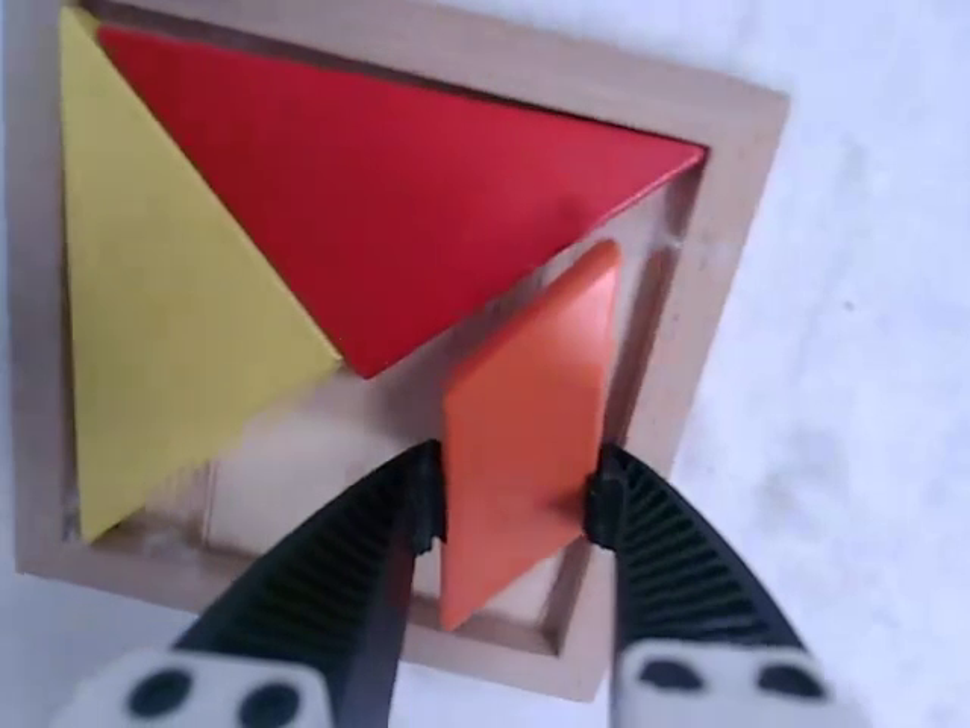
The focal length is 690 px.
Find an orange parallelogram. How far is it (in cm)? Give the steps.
Pixel: (522, 442)
Edge pixels: (444, 422), (600, 446)
Span in pixels = sqrt((600 - 444)^2 + (446 - 422)^2) = 158 px
Real span: about 2.7 cm
Depth = focal length * real span / span in pixels = 690 * 2.7 / 158 = 11.8 cm
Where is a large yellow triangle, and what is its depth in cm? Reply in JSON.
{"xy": [150, 335], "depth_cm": 13.8}
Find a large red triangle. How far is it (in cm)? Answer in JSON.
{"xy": [394, 197], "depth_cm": 12.5}
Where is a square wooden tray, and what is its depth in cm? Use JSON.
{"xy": [728, 241], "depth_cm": 12.6}
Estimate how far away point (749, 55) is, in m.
0.120
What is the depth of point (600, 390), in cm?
11.5
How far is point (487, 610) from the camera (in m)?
0.160
